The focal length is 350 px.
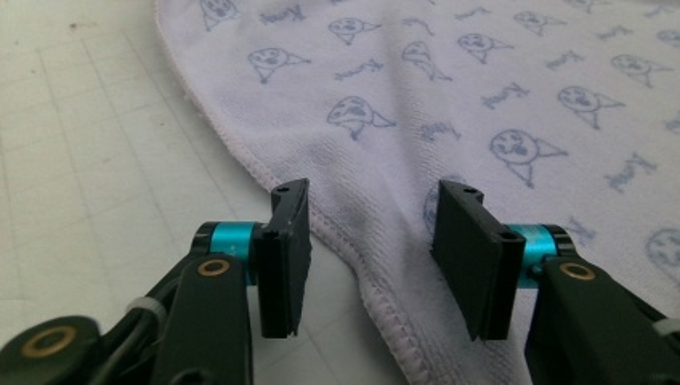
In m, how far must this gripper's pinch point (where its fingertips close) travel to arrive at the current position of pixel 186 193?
0.063

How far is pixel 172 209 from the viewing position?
0.116 metres

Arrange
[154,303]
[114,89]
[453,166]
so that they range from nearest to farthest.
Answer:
[154,303]
[453,166]
[114,89]

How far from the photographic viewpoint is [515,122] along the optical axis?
0.482ft

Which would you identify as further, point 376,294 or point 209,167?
point 209,167

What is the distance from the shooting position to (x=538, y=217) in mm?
107

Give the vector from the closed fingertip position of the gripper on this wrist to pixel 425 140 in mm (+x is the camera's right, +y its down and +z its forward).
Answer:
(22, -26, 13)

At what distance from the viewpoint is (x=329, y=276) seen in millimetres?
98

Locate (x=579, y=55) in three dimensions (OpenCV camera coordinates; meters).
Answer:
(0.131, -0.075, 0.188)

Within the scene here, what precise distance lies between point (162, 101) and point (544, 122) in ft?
0.541

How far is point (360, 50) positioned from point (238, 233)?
134mm

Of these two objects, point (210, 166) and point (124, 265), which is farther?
point (210, 166)

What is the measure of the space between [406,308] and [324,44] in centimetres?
14.3

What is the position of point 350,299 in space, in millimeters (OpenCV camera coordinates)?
(3, 29, 95)

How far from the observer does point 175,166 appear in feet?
0.419

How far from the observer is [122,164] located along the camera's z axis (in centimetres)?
12.7

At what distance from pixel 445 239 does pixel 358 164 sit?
37mm

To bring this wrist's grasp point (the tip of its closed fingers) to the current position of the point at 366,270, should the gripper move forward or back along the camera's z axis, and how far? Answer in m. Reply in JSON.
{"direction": "back", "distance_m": 0.024}

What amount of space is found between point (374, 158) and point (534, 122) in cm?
7.9

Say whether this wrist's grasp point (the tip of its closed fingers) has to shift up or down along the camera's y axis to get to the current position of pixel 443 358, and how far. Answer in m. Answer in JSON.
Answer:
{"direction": "down", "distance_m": 0.029}

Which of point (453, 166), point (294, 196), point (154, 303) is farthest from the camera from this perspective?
point (453, 166)

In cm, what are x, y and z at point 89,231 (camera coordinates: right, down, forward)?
(-7.9, 1.2, 10.9)

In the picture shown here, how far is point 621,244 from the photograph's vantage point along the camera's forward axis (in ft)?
0.334

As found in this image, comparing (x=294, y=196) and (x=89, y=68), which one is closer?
(x=294, y=196)

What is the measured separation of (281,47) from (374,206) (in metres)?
0.114

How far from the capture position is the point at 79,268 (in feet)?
0.332

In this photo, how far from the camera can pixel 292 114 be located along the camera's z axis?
0.455ft
